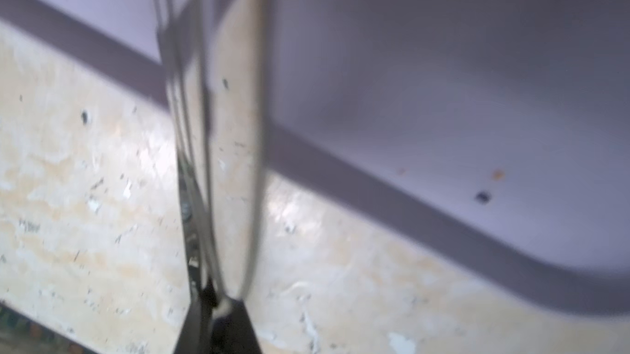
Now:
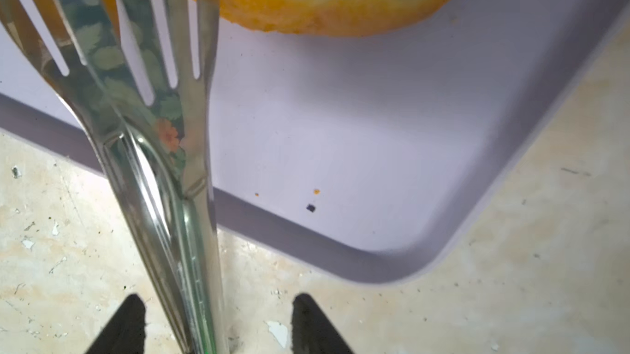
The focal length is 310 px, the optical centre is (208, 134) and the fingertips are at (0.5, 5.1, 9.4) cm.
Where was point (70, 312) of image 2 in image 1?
[136, 288]
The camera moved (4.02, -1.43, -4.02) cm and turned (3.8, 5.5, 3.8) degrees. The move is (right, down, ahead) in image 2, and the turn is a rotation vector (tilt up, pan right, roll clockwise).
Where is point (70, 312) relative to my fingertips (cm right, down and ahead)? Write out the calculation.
In image 1: (136, 288)
Lens distortion: small
With the camera's turn undone = (136, 288) rotated by (-3.8, -5.5, -3.8) degrees = (112, 325)
Shift in x = 112 − 70 = 42 px
Pixels from centre = 112 − 208 = -96 px
Depth = (focal length × move right − pixels from centre × move ahead) / shift = (310 × 4.02 − (-96) × (-4.02)) / 42 = (1246.2 − 385.92) / 42 = 860.28 / 42 = 20.5 cm
Right of the camera ≈ -9.2 cm
Down from the camera ≈ 11.0 cm
Offset = (right, down, depth) − fingertips = (-9.2, 11.0, 20.5) − (0.5, 5.1, 9.4) = (-9.7, 5.9, 11.1) cm
Would the fingertips close on that exact spot? no
